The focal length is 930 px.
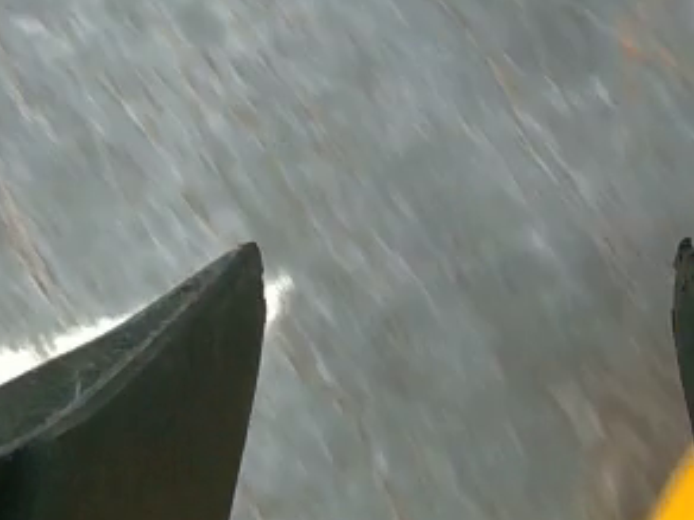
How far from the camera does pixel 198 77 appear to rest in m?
0.345

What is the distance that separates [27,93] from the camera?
34.8cm

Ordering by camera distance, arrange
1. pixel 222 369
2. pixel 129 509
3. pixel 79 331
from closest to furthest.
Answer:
1. pixel 129 509
2. pixel 222 369
3. pixel 79 331

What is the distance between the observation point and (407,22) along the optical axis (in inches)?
13.34

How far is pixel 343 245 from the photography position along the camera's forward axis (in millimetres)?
357

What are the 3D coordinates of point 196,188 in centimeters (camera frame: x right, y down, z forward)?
(-5.5, -2.7, 35.4)

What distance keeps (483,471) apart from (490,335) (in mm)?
55

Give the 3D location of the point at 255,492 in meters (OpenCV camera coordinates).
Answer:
(-0.034, 0.088, 0.378)

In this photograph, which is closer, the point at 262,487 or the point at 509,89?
the point at 509,89

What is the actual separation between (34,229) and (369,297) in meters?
0.125

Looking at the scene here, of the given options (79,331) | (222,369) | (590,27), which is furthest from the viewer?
(79,331)

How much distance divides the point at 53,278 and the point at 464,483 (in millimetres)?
174

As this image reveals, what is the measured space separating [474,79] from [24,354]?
195mm

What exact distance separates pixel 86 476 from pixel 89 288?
11.12 inches

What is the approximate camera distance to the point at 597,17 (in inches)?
13.24

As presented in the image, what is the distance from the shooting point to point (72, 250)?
36.0cm

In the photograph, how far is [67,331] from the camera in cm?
36.6

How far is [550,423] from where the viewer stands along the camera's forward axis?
370mm

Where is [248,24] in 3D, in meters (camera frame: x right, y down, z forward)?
(-0.036, -0.086, 0.341)

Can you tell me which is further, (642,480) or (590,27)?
(642,480)

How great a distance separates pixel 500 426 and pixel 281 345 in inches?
3.58

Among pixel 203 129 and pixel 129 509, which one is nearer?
pixel 129 509

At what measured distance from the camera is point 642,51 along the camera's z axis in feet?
1.110
